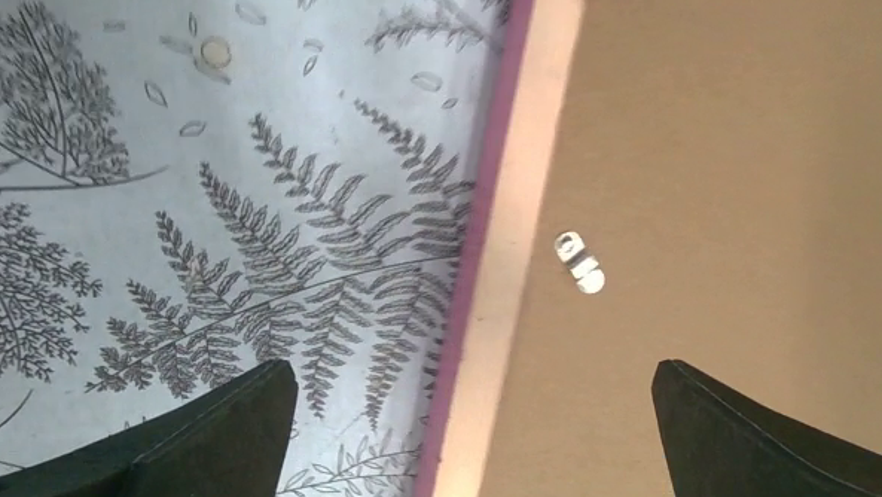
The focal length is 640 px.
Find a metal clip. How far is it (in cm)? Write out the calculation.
Location: (580, 262)
Edges: (561, 234), (599, 292)
Size in the image = √((599 − 561)² + (292 − 234)²) = 69 px
Physical size ≈ 2.4 cm
Depth = focal length × physical size ÷ size in the image = 640 × 2.4 ÷ 69 = 22.3 cm
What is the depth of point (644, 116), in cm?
20.7
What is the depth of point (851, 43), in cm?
22.8
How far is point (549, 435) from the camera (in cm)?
22.3
